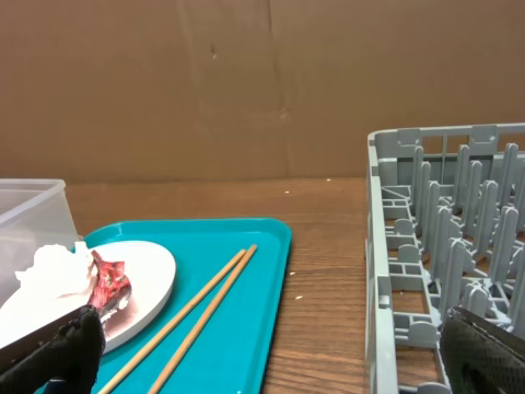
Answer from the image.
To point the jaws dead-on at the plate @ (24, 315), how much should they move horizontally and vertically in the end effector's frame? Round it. left by 27 centimetres, then down by 20 centimetres
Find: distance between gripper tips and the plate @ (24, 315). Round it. 40 centimetres
